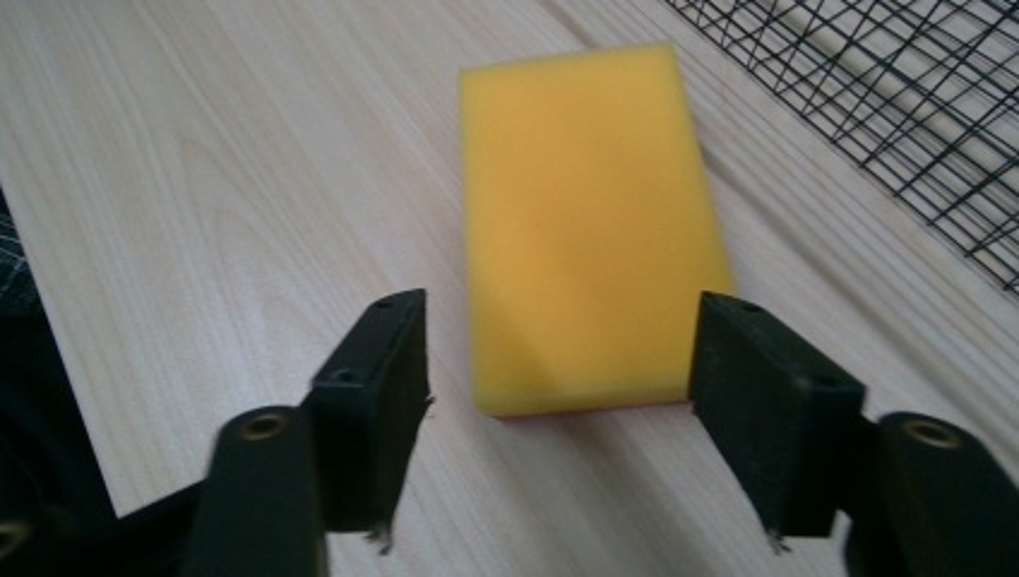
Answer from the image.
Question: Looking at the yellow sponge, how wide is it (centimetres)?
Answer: 6.7

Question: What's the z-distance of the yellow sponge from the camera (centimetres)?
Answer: 14.0

